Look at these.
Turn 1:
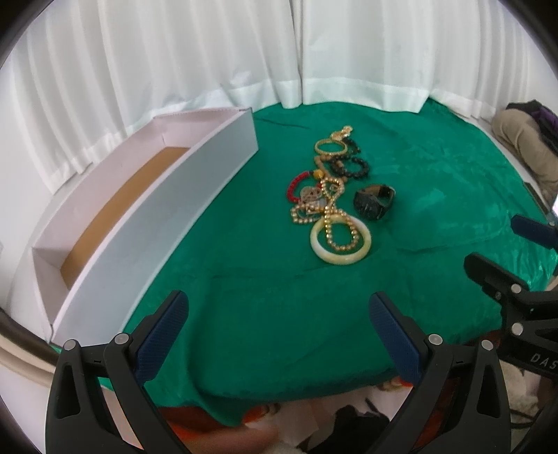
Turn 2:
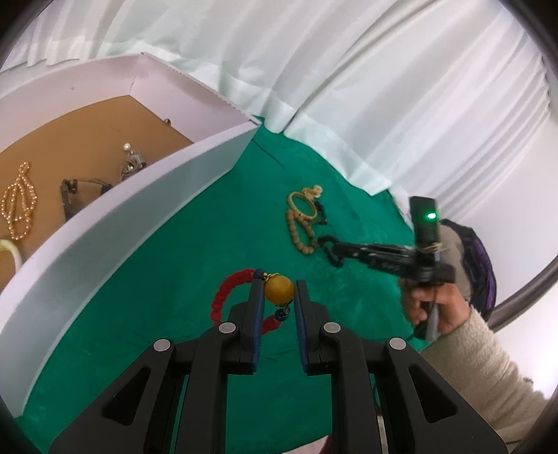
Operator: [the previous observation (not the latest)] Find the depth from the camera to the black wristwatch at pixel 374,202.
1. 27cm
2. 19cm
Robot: 1
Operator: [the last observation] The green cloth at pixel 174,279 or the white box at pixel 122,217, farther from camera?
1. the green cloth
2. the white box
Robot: 1
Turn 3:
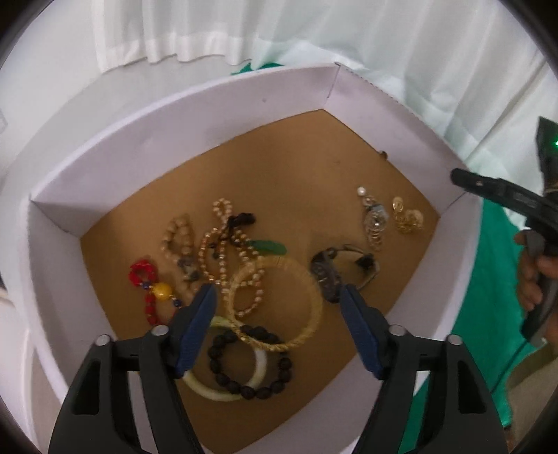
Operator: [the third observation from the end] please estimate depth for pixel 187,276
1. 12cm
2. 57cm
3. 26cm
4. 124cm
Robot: 3
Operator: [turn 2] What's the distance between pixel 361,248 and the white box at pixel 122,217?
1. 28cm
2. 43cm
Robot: 1
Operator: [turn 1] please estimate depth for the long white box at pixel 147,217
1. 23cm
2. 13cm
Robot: 1
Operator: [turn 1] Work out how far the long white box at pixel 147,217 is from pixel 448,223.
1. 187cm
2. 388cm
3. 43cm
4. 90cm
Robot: 3
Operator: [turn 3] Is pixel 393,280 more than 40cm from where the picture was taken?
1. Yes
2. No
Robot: 2
